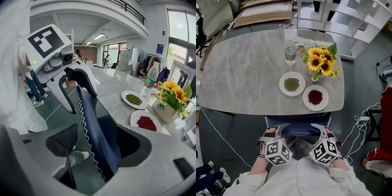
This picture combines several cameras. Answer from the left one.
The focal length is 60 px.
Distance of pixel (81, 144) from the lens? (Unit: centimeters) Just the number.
63.0
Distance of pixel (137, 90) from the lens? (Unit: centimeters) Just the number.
39.2
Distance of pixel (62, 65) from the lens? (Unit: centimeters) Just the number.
10.2
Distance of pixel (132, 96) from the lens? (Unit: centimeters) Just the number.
30.6
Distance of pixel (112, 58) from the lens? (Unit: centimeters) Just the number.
412.3
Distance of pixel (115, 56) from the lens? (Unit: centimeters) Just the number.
385.6
